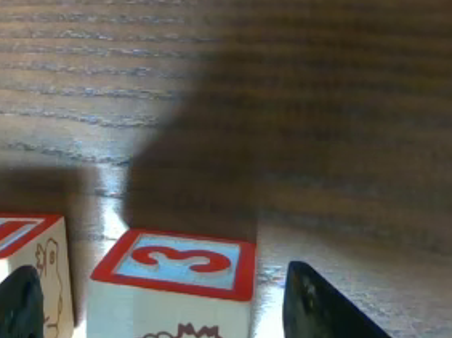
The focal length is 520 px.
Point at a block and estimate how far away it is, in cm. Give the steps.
Location: (170, 284)
Opposite edges: (88, 316), (251, 327)
Size in the image = √((251 − 88)² + (327 − 316)²) = 163 px
Actual size ≈ 2.9 cm
Distance = focal length × actual size / size in the image = 520 × 2.9 / 163 = 9.3 cm
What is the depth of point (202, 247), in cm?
11.1
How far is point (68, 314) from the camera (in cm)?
12.4
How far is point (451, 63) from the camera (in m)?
0.10
